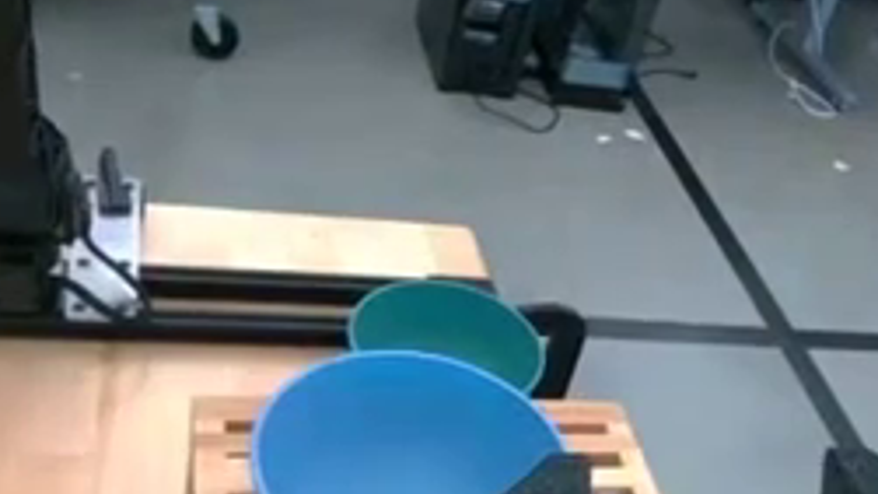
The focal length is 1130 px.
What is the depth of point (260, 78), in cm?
301.6
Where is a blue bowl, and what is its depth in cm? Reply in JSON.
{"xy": [397, 436], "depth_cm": 58.1}
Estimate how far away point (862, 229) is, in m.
3.20
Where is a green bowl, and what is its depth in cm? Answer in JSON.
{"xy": [435, 317], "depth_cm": 92.9}
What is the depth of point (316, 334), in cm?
91.6
